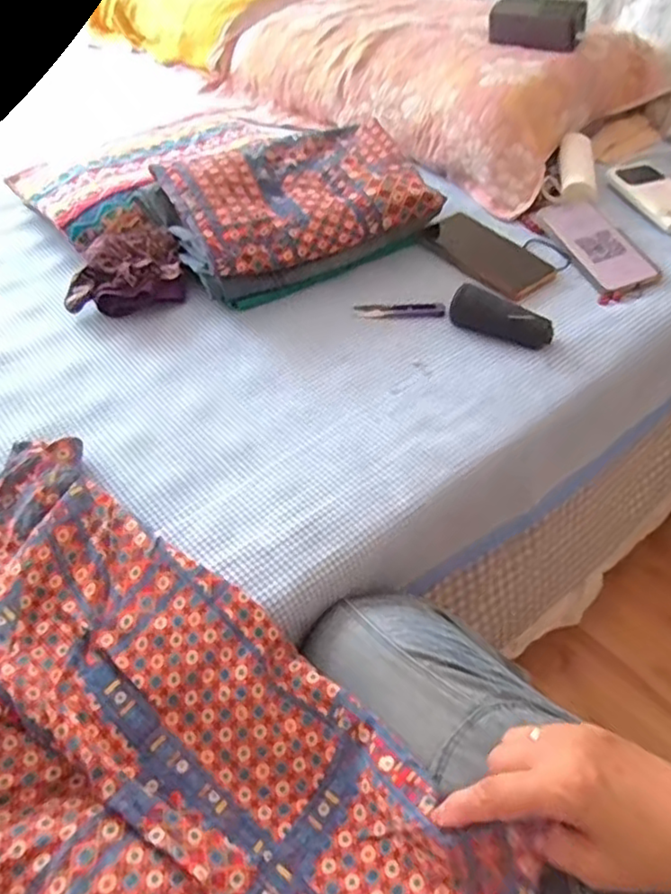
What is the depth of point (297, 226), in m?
0.739
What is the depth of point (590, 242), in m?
0.769
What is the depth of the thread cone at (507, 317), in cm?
67.5
